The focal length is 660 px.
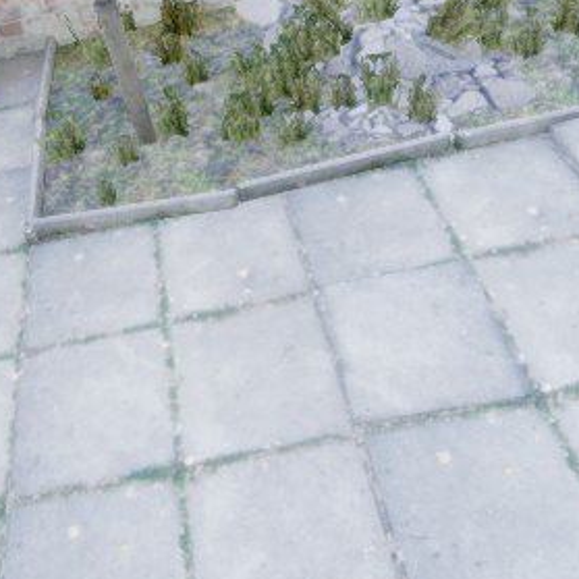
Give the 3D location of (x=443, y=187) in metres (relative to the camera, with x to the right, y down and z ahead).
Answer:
(1.08, -0.76, 4.93)

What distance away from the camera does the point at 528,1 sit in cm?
632

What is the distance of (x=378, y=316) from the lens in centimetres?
427

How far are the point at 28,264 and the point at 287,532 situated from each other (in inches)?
107

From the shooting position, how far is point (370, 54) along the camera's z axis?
5214mm

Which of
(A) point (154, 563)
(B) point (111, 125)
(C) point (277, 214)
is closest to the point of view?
(A) point (154, 563)

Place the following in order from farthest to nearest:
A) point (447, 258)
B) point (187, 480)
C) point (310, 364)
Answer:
point (447, 258) > point (310, 364) > point (187, 480)

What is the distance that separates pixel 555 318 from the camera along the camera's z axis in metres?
4.20

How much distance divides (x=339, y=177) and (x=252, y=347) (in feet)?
5.27

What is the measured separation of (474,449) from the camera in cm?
376

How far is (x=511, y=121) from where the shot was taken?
16.7 feet

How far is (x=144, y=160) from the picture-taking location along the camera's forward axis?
543 centimetres

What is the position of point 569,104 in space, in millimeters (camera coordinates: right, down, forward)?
(2143, -1468, 5354)

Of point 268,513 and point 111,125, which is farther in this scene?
point 111,125

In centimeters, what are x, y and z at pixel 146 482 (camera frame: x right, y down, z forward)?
(-81, 105, 375)

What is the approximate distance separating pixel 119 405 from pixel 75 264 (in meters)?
1.27

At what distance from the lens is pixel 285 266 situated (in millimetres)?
4601

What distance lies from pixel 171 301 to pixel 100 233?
0.94 m

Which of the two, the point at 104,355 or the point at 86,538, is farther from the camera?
the point at 104,355

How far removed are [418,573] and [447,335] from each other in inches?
52.5

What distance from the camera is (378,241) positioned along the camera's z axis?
4669 mm

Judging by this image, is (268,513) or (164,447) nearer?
(268,513)

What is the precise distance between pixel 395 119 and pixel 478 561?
10.9 ft
